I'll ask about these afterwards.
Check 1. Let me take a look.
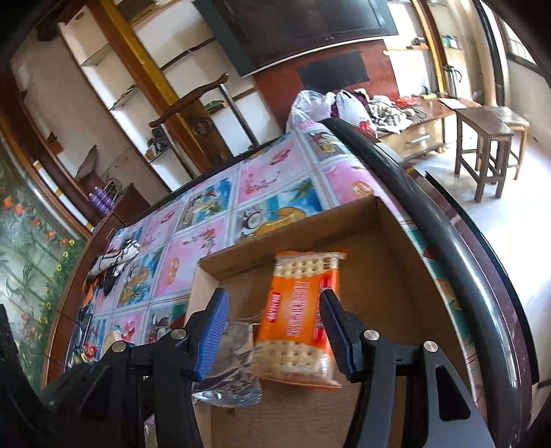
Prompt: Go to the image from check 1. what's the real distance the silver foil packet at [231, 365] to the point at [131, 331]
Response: Best guess: 23.5 cm.

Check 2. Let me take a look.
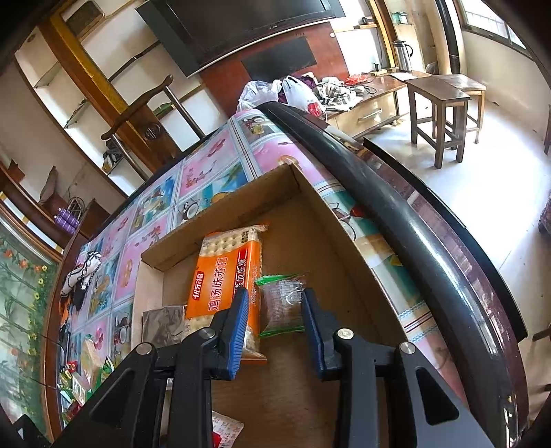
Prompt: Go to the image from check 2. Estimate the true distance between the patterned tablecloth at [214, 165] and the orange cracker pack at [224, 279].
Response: About 24.8 cm, straight-line.

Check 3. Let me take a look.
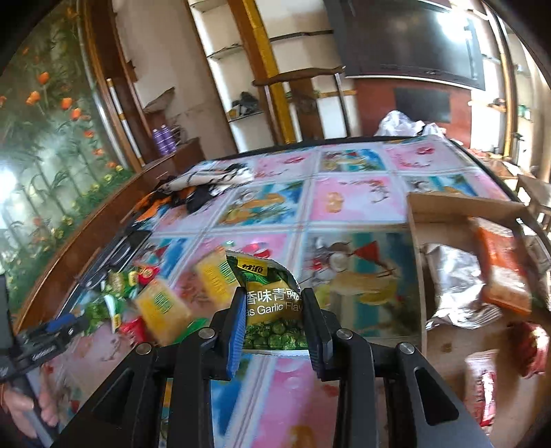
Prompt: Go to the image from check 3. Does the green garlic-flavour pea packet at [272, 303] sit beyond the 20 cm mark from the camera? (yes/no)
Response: no

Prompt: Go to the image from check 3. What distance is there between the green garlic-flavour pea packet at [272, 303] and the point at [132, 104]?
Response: Around 172.1 cm, point to point.

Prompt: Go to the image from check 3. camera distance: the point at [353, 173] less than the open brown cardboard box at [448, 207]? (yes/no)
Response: no

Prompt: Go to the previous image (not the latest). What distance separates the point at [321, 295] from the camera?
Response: Maybe 14.2 cm.

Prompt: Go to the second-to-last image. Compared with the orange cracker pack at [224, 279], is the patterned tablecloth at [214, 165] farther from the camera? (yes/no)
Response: yes

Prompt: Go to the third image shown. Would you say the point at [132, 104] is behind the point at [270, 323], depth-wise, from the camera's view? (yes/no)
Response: yes

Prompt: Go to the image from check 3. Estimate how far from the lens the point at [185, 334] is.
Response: The depth is 16.5 cm.

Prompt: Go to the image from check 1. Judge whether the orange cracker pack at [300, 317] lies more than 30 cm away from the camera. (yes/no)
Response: no

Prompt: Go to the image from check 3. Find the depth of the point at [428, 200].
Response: Roughly 18.7 cm.

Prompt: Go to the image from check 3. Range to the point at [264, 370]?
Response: Estimated at 14.0 cm.

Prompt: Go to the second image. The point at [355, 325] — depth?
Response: Approximately 11.9 cm.

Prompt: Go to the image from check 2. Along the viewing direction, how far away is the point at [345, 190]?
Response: Close to 19.3 cm.

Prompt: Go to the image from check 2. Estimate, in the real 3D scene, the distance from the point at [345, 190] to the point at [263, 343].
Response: Somewhere around 15.4 cm.

